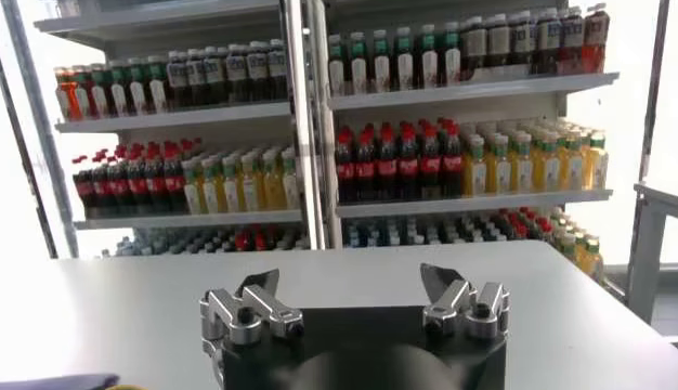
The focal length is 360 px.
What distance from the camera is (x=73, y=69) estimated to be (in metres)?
1.283

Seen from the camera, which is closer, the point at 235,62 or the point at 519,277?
the point at 519,277

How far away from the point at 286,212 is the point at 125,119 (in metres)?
0.655

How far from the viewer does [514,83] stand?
3.533ft

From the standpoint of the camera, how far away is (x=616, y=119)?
1371 millimetres

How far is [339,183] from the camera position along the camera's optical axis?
1.203m

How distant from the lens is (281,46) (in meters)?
1.195

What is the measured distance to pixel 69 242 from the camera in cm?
211.0

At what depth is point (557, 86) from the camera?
107.3 cm

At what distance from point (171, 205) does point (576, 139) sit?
1379 millimetres

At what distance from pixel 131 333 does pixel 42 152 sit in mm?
2087

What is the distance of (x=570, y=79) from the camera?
1.062 meters

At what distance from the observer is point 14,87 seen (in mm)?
1933

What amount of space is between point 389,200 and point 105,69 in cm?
109.3

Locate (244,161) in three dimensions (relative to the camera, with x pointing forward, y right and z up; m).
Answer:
(1.241, -0.326, 0.113)

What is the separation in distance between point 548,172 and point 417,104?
55.3cm

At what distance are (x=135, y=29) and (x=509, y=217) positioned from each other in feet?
4.996

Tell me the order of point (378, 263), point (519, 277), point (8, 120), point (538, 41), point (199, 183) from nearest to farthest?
point (519, 277) → point (378, 263) → point (538, 41) → point (199, 183) → point (8, 120)

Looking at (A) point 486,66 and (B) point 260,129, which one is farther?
(B) point 260,129

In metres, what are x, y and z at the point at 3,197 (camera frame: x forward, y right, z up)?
(2.159, -2.008, -0.017)

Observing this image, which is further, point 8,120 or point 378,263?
point 8,120

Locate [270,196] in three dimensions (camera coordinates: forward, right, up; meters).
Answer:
(1.257, -0.240, -0.006)

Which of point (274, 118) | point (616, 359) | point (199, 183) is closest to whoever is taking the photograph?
point (616, 359)
